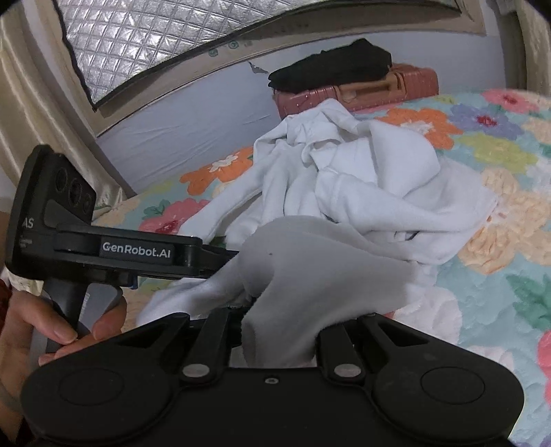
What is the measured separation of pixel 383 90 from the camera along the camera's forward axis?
50.3cm

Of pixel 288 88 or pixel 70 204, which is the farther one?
pixel 288 88

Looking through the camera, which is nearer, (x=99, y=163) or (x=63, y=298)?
(x=63, y=298)

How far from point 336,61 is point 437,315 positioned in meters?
0.618

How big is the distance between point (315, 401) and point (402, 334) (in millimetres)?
43

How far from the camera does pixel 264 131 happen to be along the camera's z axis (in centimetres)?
87.2

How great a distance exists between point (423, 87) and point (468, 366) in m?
0.688

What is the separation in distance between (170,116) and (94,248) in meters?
0.875

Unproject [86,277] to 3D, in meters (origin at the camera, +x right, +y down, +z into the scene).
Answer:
(-0.120, 0.028, 0.132)

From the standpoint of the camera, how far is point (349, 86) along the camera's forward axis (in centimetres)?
50.2

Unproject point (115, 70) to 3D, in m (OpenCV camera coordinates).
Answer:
(-0.540, -0.567, 0.615)

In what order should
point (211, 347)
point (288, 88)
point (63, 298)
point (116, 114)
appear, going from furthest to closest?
point (116, 114)
point (288, 88)
point (63, 298)
point (211, 347)

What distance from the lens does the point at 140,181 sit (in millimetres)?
954

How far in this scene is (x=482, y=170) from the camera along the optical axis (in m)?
0.230

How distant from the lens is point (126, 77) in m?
0.642

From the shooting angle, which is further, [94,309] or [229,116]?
[229,116]

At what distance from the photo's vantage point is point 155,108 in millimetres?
772

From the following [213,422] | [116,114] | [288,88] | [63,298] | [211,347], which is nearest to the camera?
[213,422]

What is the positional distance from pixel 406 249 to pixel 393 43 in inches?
35.71

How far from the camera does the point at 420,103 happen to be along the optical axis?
1.372 ft

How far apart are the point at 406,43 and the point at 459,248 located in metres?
0.909

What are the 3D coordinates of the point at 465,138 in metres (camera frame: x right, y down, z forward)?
(0.292, -0.147, 0.285)

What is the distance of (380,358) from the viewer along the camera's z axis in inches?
2.49
